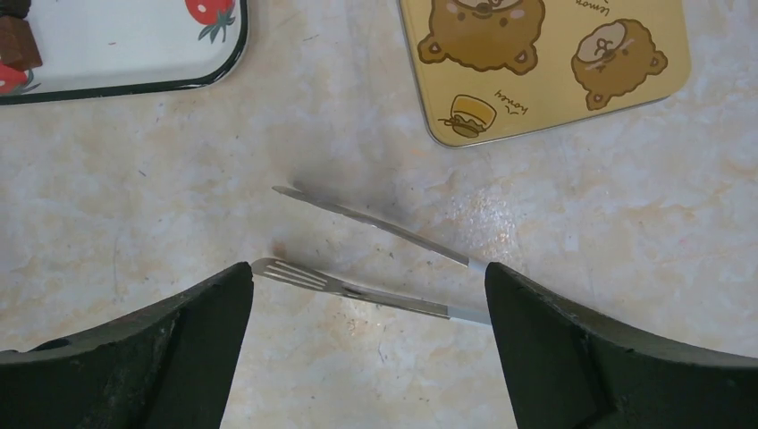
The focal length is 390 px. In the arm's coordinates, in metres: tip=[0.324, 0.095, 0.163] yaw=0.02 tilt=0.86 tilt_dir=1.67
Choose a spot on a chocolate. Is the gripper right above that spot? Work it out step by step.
Chocolate: pixel (20, 53)
Going straight down, the gripper lands at: (390, 241)
Offset right in the image ≈ -0.281 m
Offset up in the image ≈ 0.143 m
Image right, in the arm's axes = (cos(yaw), sin(yaw)) = (cos(0.02), sin(0.02)) = (1.000, 0.020)
Image up, in the arm's axes = (-sin(yaw), cos(yaw)) = (-0.020, 1.000)
Move = offset right × image right + offset up × image up = -0.281 × (1.000, 0.020) + 0.143 × (-0.020, 1.000) = (-0.284, 0.137) m
Target = tip + move = (0.324, 0.095) + (-0.284, 0.137) = (0.040, 0.232) m
Distance to move = √((-0.284)² + 0.137²) = 0.315 m
Lined up (within 0.02 m)? 0.315 ≥ 0.02, so no
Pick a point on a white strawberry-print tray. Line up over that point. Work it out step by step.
White strawberry-print tray: pixel (122, 46)
Going straight down, the gripper lands at: (390, 241)
Offset right in the image ≈ -0.208 m
Offset up in the image ≈ 0.150 m
Image right, in the arm's axes = (cos(yaw), sin(yaw)) = (cos(0.02), sin(0.02)) = (1.000, 0.020)
Image up, in the arm's axes = (-sin(yaw), cos(yaw)) = (-0.020, 1.000)
Move = offset right × image right + offset up × image up = -0.208 × (1.000, 0.020) + 0.150 × (-0.020, 1.000) = (-0.211, 0.146) m
Target = tip + move = (0.324, 0.095) + (-0.211, 0.146) = (0.113, 0.241) m
Distance to move = √((-0.211)² + 0.146²) = 0.257 m
Lined up before the move (within 0.02 m)? 0.257 ≥ 0.02, so no
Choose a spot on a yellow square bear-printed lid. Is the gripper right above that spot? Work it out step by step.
Yellow square bear-printed lid: pixel (530, 66)
Going straight down, the gripper lands at: (390, 241)
Offset right in the image ≈ 0.100 m
Offset up in the image ≈ 0.125 m
Image right, in the arm's axes = (cos(yaw), sin(yaw)) = (cos(0.02), sin(0.02)) = (1.000, 0.020)
Image up, in the arm's axes = (-sin(yaw), cos(yaw)) = (-0.020, 1.000)
Move = offset right × image right + offset up × image up = 0.100 × (1.000, 0.020) + 0.125 × (-0.020, 1.000) = (0.098, 0.127) m
Target = tip + move = (0.324, 0.095) + (0.098, 0.127) = (0.422, 0.222) m
Distance to move = √(0.098² + 0.127²) = 0.160 m
Lined up (within 0.02 m)? 0.160 ≥ 0.02, so no
